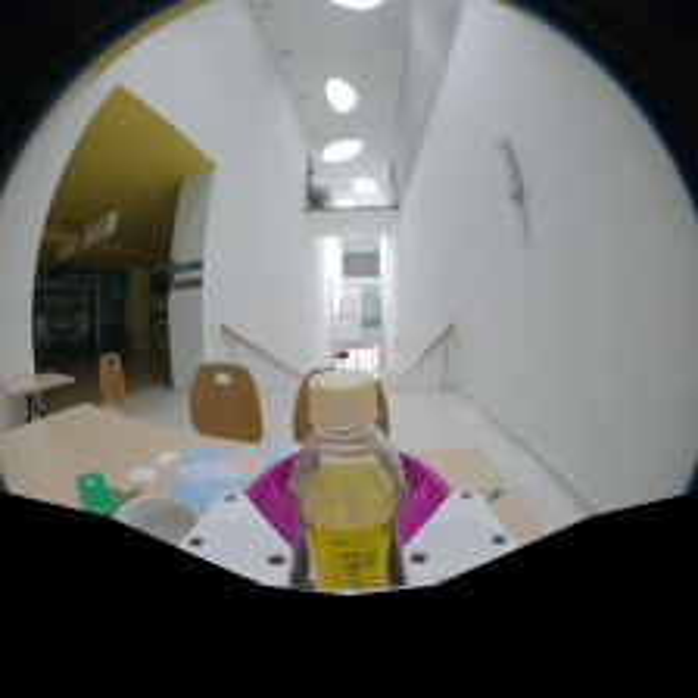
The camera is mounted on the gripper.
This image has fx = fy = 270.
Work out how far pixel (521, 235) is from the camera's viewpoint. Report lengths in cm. 165.9 cm.
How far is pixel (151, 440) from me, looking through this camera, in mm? 581 mm.
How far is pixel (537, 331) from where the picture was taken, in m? 1.615 m.
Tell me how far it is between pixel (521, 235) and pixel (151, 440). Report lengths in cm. 245.4 cm.
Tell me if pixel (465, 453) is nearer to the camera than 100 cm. Yes.
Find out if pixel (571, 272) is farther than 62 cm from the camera Yes.
